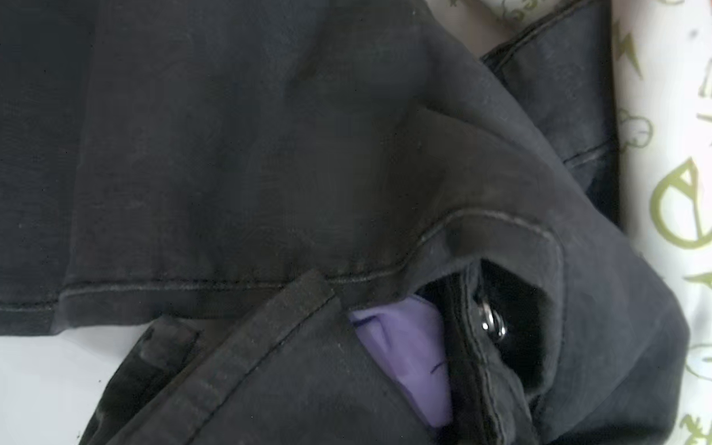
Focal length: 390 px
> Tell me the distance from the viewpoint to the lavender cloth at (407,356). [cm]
Roughly 16.1 cm from the viewpoint.
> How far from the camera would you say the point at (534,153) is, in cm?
Roughly 13.9 cm.
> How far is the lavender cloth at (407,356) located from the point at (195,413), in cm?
Around 8.3 cm.
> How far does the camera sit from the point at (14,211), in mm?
Somewhere near 171 mm.
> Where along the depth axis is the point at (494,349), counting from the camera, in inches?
Maybe 5.5 in.
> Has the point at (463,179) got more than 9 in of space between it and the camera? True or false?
False
